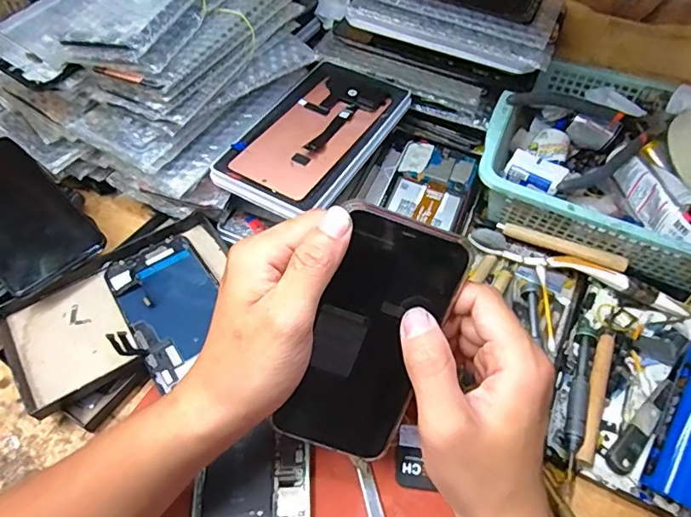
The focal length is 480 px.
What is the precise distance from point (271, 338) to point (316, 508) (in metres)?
0.150

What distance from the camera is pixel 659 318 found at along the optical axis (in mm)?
394

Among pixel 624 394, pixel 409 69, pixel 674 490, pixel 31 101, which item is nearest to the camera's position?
pixel 674 490

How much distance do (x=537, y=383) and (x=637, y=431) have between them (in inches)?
6.20

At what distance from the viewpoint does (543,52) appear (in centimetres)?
38.7

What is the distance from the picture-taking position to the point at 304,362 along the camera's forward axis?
0.789ft

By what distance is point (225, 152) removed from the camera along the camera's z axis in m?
0.400

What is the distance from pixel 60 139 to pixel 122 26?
0.140 meters

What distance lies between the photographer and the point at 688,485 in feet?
0.988

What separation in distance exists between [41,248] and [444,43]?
0.359 meters

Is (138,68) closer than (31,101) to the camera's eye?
Yes

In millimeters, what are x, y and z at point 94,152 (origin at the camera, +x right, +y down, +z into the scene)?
(-224, -94, 431)

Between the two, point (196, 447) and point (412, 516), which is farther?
point (412, 516)

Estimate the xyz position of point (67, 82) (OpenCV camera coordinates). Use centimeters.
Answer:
(-21.0, -13.3, 36.6)

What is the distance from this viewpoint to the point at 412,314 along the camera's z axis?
0.258 metres

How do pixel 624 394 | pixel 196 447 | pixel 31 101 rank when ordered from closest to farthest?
1. pixel 196 447
2. pixel 624 394
3. pixel 31 101

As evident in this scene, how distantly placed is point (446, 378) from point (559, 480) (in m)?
0.163

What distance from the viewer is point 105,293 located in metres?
0.382

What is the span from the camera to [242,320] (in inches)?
9.23

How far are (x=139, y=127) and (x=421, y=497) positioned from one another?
1.103 ft

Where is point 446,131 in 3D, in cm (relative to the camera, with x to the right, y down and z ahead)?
(10.3, -13.0, 49.7)

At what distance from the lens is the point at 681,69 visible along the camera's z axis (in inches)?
17.20

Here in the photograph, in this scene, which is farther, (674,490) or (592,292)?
(592,292)
